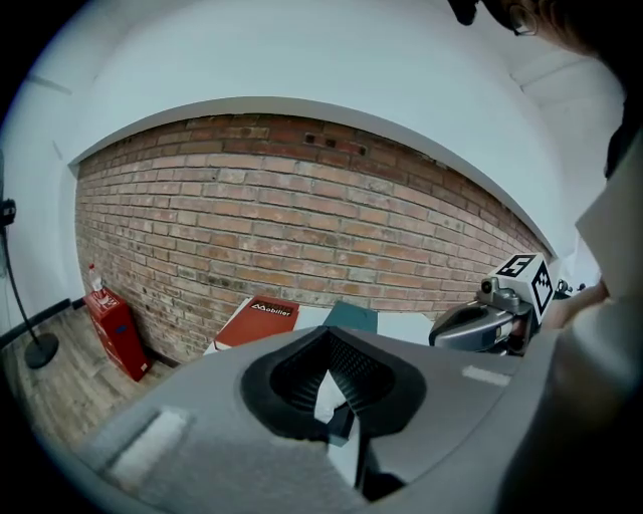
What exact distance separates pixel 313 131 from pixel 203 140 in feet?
1.47

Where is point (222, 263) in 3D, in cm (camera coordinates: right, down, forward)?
(-39.7, 3.7, 53.1)

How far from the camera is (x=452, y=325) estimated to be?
145mm

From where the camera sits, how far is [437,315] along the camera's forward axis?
2.191ft

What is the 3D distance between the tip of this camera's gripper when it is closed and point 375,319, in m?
0.41

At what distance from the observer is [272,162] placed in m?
0.47

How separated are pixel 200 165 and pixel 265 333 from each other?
0.66m

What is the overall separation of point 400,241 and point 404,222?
78 mm

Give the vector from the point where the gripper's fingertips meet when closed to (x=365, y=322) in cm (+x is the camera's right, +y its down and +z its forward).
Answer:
(11.7, 15.3, 31.5)

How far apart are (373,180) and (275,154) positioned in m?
0.36

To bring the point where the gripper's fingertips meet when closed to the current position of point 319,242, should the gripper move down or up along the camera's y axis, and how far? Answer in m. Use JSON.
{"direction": "up", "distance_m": 0.096}

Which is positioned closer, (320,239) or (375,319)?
(375,319)

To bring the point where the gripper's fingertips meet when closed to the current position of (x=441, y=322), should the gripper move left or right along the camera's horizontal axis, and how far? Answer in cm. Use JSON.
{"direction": "right", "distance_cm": 14.8}

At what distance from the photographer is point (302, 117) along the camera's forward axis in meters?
0.44

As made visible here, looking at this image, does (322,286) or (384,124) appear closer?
(384,124)

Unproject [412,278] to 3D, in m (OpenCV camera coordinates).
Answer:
(0.390, 0.107, 0.606)

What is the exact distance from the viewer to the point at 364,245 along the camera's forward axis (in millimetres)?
560

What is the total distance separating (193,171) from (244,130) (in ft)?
0.86

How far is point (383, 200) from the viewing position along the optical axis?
1.742 ft

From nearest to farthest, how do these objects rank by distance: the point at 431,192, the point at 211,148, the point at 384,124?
the point at 384,124, the point at 211,148, the point at 431,192

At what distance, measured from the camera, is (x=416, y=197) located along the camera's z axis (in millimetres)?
536

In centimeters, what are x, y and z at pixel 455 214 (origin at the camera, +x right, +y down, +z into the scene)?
(61.5, -18.7, 56.3)

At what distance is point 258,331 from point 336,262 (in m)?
0.35

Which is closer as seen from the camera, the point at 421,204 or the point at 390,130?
the point at 390,130

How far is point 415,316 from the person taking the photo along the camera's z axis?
61.4 centimetres

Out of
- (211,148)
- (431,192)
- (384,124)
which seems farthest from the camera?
(431,192)

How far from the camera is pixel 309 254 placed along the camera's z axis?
21.67 inches
